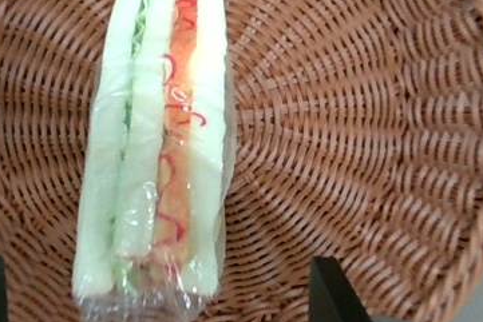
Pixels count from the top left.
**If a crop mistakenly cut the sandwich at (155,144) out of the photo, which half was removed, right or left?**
left

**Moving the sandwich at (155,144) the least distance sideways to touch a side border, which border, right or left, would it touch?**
left

